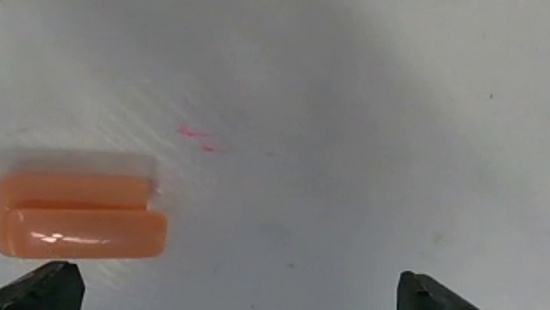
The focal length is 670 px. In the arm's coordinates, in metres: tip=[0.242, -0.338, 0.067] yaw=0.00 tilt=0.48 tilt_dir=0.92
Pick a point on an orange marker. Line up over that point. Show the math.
Orange marker: pixel (46, 215)
Spot straight below the gripper: (184, 179)
Gap right in the image ≈ -0.039 m
Gap up in the image ≈ 0.001 m
Image right, in the arm's axes = (cos(yaw), sin(yaw)) = (cos(0.00), sin(0.00)) = (1.000, 0.000)
Image up, in the arm's axes = (-sin(yaw), cos(yaw)) = (0.000, 1.000)
Move = gap right × image right + gap up × image up = -0.039 × (1.000, 0.000) + 0.001 × (0.000, 1.000) = (-0.039, 0.001) m
New position = tip + move = (0.242, -0.338) + (-0.039, 0.001) = (0.203, -0.337) m
Length of the move = √((-0.039)² + 0.001²) = 0.039 m
Lined up to begin with (within 0.02 m)? 0.039 ≥ 0.02, so no
